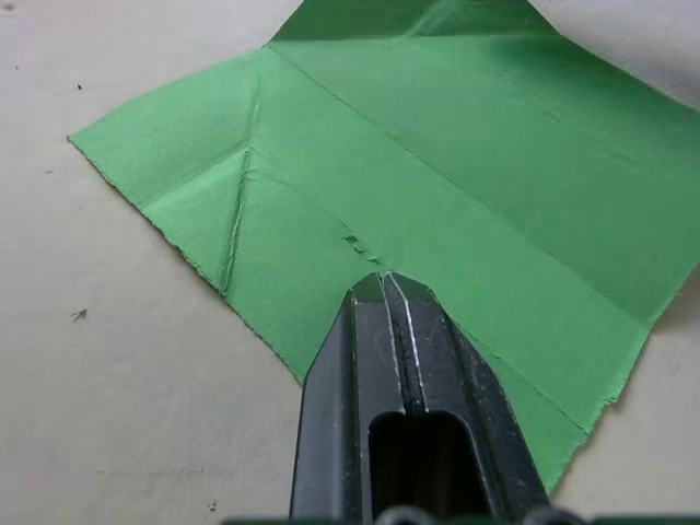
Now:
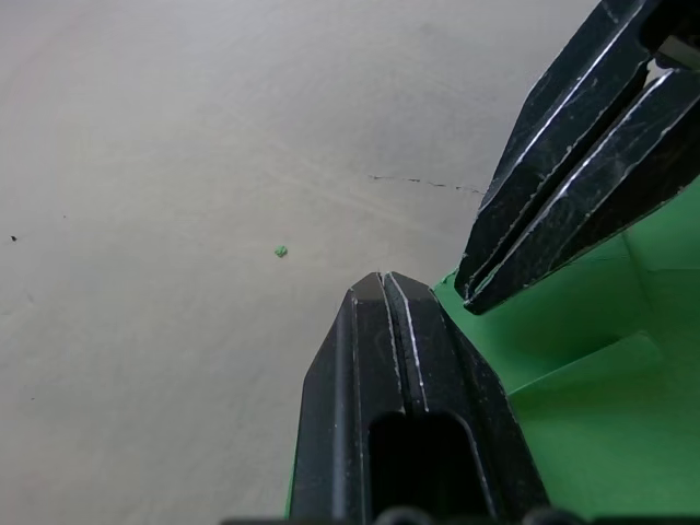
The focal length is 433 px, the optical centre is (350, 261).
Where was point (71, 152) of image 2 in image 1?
[140, 41]
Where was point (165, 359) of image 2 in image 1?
[201, 208]
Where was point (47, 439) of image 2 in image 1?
[86, 245]
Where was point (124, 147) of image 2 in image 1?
[188, 47]
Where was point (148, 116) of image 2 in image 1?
[213, 30]
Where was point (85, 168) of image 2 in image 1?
[151, 56]
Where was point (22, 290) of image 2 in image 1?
[80, 133]
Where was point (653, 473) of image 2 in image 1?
[595, 361]
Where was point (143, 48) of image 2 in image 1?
out of view
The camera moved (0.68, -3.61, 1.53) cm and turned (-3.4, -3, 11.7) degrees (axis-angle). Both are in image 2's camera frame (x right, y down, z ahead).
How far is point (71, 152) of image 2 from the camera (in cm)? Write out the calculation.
In image 1: (140, 41)
Lens distortion: small
Corrected for the turn = (140, 41) rotated by (3.4, 3, -11.7) degrees = (119, 60)
Disparity in y = 60 - 152 = -92 px
Pixels from centre = 60 - 261 = -201 px
Depth = (focal length · move down - pixels from centre · move ahead) / disparity = (433 · (-3.61) - (-201) · 1.53) / (-92) = (-1563.13 - (-307.53)) / (-92) = -1255.6 / (-92) = 13.6 cm
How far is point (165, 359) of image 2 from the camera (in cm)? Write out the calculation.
In image 1: (201, 208)
Lens distortion: small
Corrected for the turn = (201, 208) rotated by (3.4, 3, -11.7) degrees = (215, 212)
Disparity in y = 212 - 359 = -147 px
Pixels from centre = 212 - 261 = -49 px
Depth = (focal length · move down - pixels from centre · move ahead) / disparity = (433 · (-3.61) - (-49) · 1.53) / (-147) = (-1563.13 - (-74.97)) / (-147) = -1488.16 / (-147) = 10.1 cm
